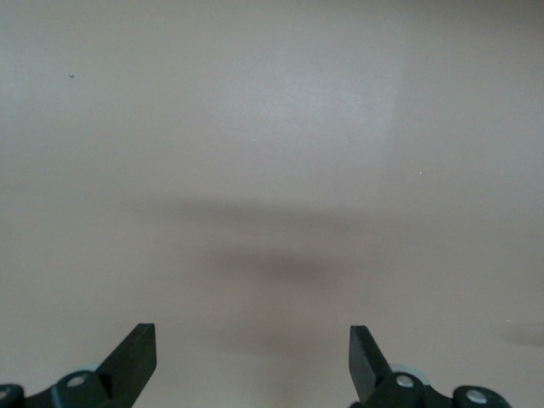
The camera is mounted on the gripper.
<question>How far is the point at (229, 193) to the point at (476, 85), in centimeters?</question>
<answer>Taking depth into account, the point at (229, 193) and the point at (476, 85) are 41.4 cm apart.</answer>
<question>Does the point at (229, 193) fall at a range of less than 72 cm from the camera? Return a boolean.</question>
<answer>true</answer>
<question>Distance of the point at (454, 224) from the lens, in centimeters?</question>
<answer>From where the picture was taken, the point at (454, 224) is about 53.5 cm away.</answer>
